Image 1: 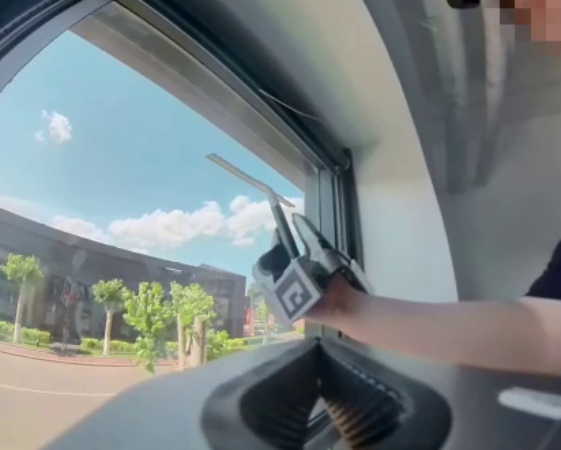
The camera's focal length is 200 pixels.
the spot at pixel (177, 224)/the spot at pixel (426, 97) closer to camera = spot at pixel (177, 224)
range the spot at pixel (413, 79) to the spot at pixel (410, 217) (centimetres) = 55.2
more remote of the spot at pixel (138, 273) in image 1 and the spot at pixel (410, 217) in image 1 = spot at pixel (410, 217) in image 1
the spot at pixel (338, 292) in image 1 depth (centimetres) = 24.3
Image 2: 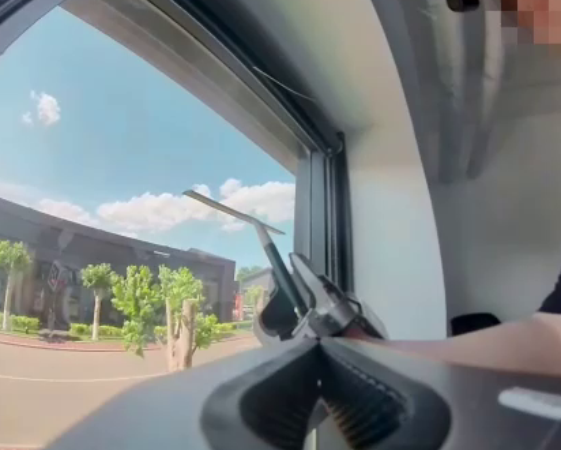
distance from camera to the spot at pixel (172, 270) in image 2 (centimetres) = 38.3
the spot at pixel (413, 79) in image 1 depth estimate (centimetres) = 58.5
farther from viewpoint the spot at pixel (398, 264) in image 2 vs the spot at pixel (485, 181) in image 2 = spot at pixel (485, 181) in image 2
